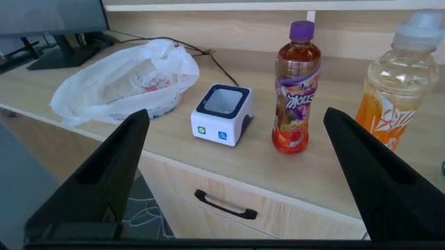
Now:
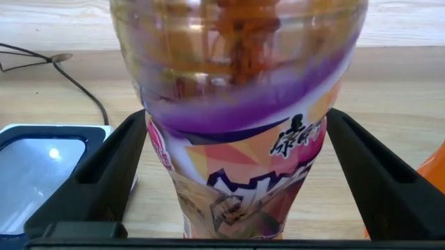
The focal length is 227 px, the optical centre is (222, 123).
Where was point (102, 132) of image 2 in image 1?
[248, 90]
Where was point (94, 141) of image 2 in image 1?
[245, 92]
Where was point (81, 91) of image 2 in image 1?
[223, 73]
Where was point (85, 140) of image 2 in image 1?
[242, 92]
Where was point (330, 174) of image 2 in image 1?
hidden
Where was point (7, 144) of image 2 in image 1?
[216, 90]
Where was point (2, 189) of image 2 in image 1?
[217, 104]
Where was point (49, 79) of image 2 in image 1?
[206, 65]
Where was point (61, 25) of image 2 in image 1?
[212, 33]
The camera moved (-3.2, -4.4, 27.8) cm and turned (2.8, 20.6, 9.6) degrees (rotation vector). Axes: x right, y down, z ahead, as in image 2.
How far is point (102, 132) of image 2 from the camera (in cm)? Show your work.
Same point in image 1: (248, 90)
Lens distortion: small
Corrected for the turn = (248, 90) rotated by (-2.8, -20.6, -9.6) degrees = (160, 104)
Parallax in x = 160 − 102 = 58 px
Pixels from centre = 160 − 222 = -62 px
Depth = (focal length × move right − pixels from centre × move ahead) / parallax = (227 × (-3.2) − (-62) × 27.8) / 58 = (-726.4 − (-1723.6)) / 58 = 997.2 / 58 = 17.2 cm
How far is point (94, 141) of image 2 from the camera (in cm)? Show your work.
Same point in image 1: (245, 92)
Lens distortion: small
Corrected for the turn = (245, 92) rotated by (-2.8, -20.6, -9.6) degrees = (158, 106)
Parallax in x = 158 − 94 = 64 px
Pixels from centre = 158 − 222 = -64 px
Depth = (focal length × move right − pixels from centre × move ahead) / parallax = (227 × (-3.2) − (-64) × 27.8) / 64 = (-726.4 − (-1779.2)) / 64 = 1052.8 / 64 = 16.4 cm
